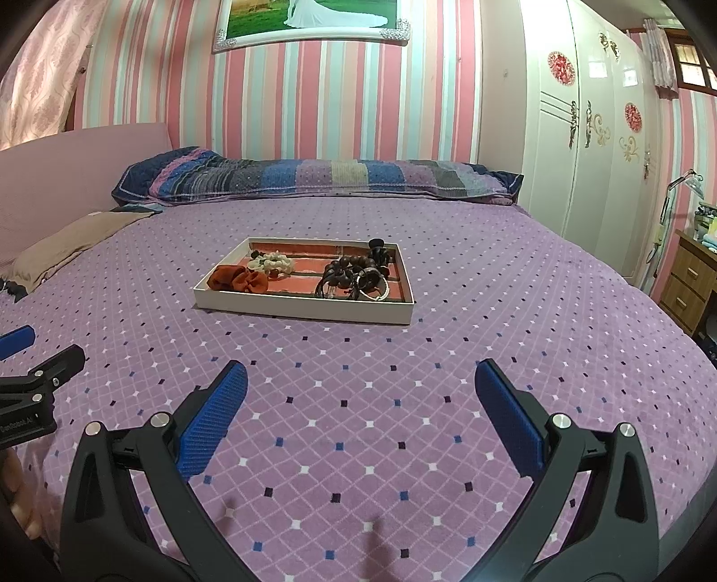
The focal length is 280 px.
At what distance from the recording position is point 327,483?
0.582ft

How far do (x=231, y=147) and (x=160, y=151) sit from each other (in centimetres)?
55.5

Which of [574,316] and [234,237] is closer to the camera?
[574,316]

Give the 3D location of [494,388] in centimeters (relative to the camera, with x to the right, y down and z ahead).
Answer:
(5.2, 3.9, 9.1)

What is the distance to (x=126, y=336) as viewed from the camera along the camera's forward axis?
0.301 meters

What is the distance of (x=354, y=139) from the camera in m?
1.661

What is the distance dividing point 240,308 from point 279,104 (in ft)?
5.628

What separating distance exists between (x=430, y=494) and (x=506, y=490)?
0.220 ft

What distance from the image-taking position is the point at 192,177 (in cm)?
119.3

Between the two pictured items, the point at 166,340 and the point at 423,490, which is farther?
the point at 166,340

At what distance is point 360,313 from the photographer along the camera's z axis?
0.378 meters

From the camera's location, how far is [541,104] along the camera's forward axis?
0.990 m

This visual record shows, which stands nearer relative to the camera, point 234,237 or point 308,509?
point 308,509

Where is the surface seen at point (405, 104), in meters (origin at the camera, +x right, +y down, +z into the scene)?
(0.314, -1.195, 1.542)

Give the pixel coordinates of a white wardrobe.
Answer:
(583, 143)

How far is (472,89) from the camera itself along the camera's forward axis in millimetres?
1461

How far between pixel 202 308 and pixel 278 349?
170mm

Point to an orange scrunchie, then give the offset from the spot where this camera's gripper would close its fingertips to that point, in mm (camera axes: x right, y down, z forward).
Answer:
[238, 278], offset (-174, -46, 246)

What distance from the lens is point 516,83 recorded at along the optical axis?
3.428 feet
